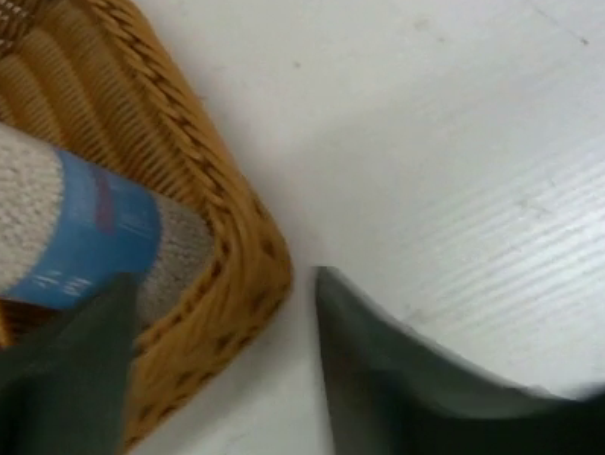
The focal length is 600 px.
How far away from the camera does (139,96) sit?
32.0 centimetres

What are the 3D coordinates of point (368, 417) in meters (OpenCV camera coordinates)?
(0.009, 0.025, 0.082)

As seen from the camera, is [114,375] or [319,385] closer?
[114,375]

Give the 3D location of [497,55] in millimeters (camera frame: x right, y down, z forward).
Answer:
(81, -71, 253)

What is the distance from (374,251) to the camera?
10.01 inches

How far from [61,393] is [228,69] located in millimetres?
252

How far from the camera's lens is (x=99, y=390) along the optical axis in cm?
10.3

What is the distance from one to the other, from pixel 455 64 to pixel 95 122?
0.197 metres

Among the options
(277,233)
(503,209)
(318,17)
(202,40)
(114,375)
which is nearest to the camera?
(114,375)

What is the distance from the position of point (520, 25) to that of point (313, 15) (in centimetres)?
9.8

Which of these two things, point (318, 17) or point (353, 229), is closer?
point (353, 229)

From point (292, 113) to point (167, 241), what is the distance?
92mm

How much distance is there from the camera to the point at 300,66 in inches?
11.53

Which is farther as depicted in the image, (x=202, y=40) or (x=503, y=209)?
(x=202, y=40)

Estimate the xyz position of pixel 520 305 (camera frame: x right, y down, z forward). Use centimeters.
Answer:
(7.9, 2.8, 22.7)

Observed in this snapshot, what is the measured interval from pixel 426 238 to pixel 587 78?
8.6 centimetres

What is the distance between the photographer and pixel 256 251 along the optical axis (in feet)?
0.689

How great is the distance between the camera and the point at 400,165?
25.9 cm

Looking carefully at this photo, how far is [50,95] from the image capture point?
0.353 metres

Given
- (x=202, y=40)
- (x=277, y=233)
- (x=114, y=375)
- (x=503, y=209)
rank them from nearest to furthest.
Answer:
(x=114, y=375) → (x=503, y=209) → (x=277, y=233) → (x=202, y=40)

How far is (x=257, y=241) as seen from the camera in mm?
211

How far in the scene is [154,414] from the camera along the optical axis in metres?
0.256

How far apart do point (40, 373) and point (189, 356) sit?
144 mm
